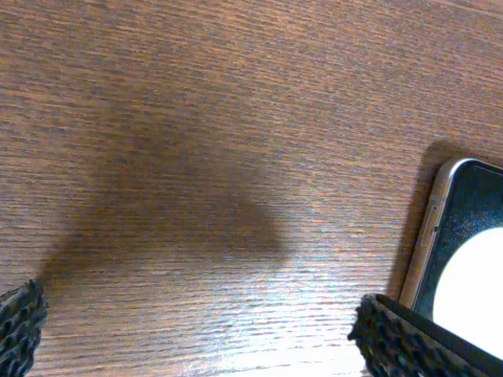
Let me know the depth of the phone.
(A) 0.067 m
(B) 0.128 m
(C) 0.035 m

B

For the next grasp on the phone, shift left or shift right?
(A) right
(B) left

A

